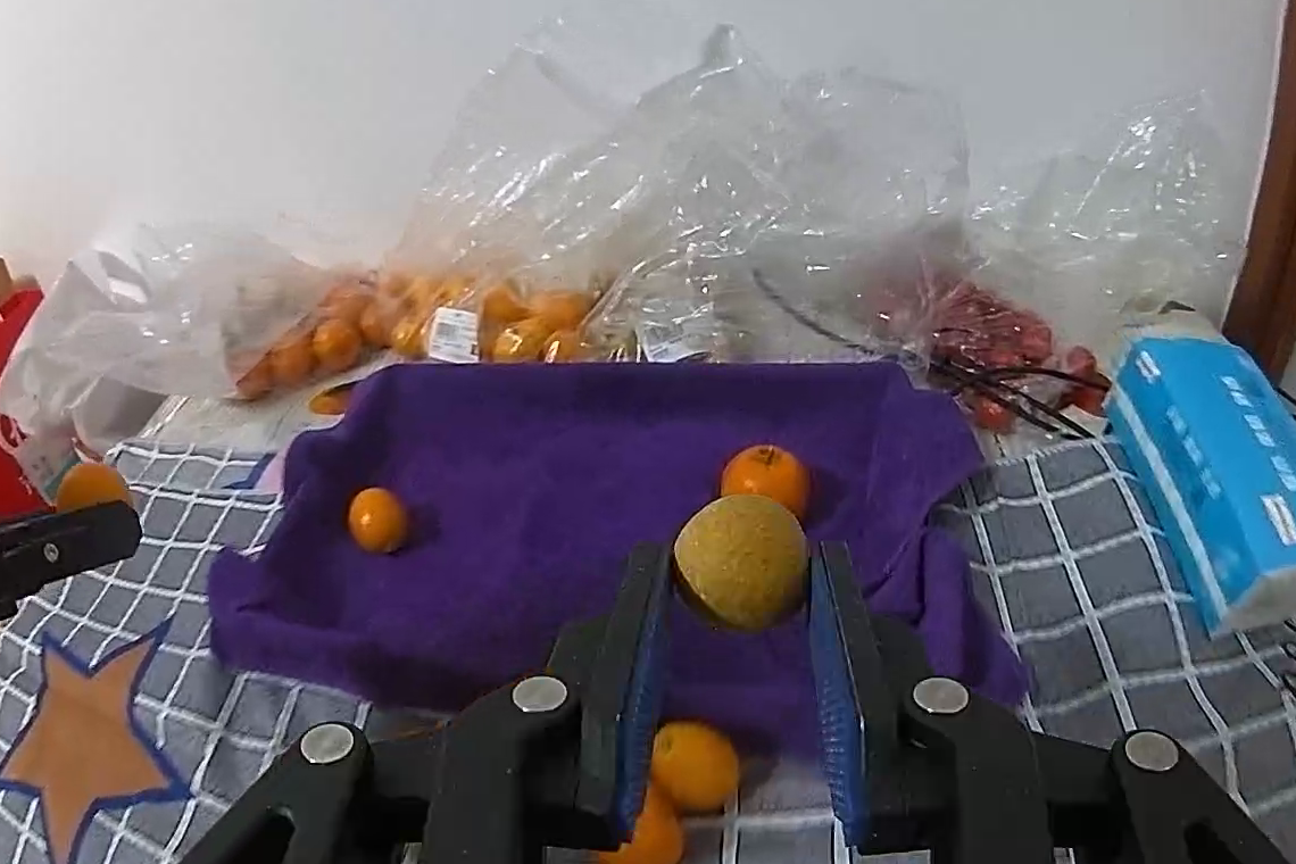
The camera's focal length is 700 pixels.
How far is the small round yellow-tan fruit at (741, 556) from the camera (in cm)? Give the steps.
Actual size ≈ 2.3 cm
Edge pixels: (741, 495), (741, 629)
Size in pixels = 629 − 495 = 134 px
Distance = focal length × actual size / size in pixels = 700 × 2.3 / 134 = 12.0 cm
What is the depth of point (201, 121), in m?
0.463
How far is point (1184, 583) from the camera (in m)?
0.279
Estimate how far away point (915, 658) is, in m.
0.085
